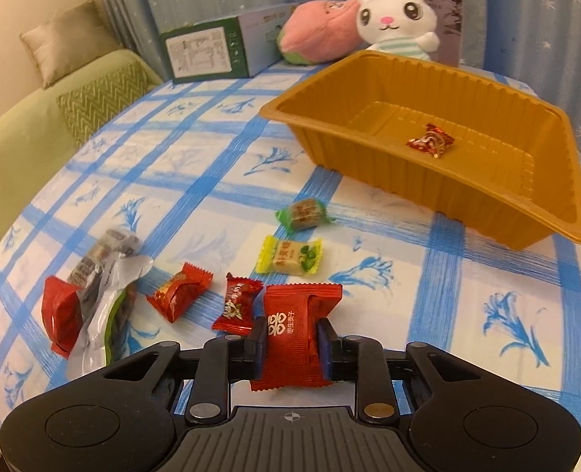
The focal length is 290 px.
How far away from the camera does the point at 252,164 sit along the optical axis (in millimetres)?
303

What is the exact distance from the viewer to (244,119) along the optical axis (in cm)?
37.2

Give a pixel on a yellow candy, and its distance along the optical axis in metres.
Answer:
(291,254), 0.205 metres

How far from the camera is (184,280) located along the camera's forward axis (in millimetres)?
198

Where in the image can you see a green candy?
[303,213]

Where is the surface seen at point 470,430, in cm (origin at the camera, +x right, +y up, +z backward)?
(3.7, -3.9, -4.3)

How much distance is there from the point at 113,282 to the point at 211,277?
0.080 metres

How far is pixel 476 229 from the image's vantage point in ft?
0.676

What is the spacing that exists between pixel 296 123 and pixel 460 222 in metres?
0.153

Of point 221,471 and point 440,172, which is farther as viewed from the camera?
point 440,172

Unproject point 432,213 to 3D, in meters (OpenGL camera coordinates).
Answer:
(0.116, 0.020, -0.226)

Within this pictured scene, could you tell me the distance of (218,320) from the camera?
0.584 feet

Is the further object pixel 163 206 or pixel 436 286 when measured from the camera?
pixel 163 206

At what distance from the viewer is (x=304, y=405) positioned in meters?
0.147

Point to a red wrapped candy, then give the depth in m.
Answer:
(293, 333), 0.128 m

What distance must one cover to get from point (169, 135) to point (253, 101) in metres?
0.132

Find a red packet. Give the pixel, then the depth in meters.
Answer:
[60, 317], 0.168 meters

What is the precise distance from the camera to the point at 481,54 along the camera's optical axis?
1.527 ft

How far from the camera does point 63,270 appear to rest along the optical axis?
0.246m

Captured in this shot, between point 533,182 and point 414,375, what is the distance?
277 millimetres

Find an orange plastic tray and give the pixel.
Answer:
(491,201)
